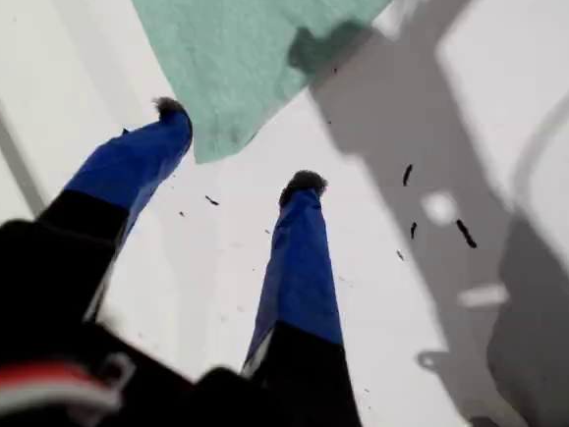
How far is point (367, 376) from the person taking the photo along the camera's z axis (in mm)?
309

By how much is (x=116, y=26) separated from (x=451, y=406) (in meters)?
0.309

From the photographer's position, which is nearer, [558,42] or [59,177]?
[558,42]

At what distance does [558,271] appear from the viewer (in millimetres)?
227

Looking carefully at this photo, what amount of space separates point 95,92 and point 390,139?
0.688ft

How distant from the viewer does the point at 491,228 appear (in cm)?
23.5

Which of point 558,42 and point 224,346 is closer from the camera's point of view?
point 558,42

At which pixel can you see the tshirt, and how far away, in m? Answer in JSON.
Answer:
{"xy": [256, 51], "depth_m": 0.266}

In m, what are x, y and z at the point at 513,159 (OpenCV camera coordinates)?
(0.103, -0.024, 0.219)

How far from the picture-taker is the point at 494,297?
0.810ft

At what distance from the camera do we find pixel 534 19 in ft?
0.650

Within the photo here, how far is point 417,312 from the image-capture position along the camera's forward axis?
27.4cm

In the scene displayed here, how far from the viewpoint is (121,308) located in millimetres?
410

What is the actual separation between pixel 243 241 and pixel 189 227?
46 mm

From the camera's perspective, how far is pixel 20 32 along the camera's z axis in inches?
13.82

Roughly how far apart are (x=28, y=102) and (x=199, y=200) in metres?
0.168

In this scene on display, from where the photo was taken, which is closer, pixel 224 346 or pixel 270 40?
pixel 270 40

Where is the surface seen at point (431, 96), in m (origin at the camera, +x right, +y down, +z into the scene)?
(0.069, -0.055, 0.228)
